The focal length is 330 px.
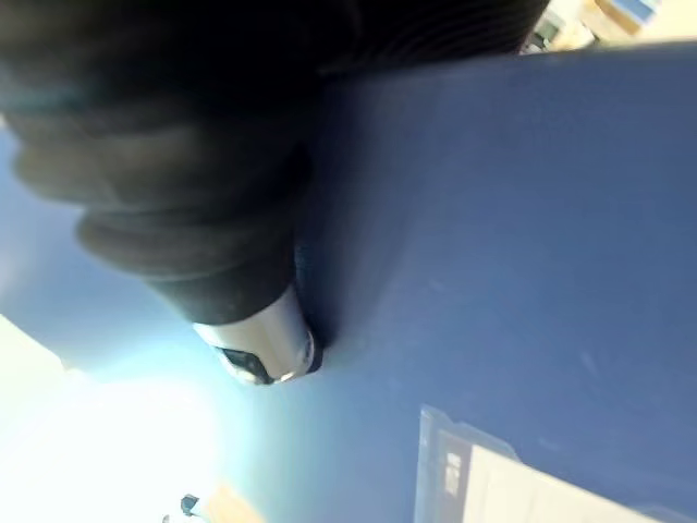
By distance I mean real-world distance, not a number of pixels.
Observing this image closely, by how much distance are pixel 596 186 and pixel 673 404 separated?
0.04 meters

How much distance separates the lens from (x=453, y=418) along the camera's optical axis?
7.2 cm

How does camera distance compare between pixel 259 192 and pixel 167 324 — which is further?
pixel 167 324

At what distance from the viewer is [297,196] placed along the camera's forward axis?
60 mm

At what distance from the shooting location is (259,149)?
0.158 feet

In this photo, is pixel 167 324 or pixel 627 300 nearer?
pixel 627 300

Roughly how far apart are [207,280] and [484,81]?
52 mm

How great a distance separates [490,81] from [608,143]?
17 millimetres

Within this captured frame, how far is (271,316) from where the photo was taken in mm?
66

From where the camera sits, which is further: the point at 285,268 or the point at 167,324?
the point at 167,324

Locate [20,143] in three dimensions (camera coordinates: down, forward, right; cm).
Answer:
(-1.7, 4.4, -4.3)

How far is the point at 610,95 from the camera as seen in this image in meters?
0.04

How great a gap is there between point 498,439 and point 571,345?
0.03 meters

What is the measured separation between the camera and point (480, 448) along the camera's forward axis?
68 mm

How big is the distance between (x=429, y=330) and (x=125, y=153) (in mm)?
63

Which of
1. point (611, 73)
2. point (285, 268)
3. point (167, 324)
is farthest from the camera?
point (167, 324)

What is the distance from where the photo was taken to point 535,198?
0.05 metres

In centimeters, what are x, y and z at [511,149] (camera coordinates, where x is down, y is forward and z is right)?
(-1.8, 4.7, 2.5)

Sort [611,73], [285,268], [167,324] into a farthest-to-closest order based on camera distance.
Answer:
[167,324] → [285,268] → [611,73]

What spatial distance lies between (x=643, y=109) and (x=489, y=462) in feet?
0.21

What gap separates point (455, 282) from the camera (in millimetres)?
62

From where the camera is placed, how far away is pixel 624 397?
52 millimetres

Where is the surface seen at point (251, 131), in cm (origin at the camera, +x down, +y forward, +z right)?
(-1.9, 4.4, -1.1)
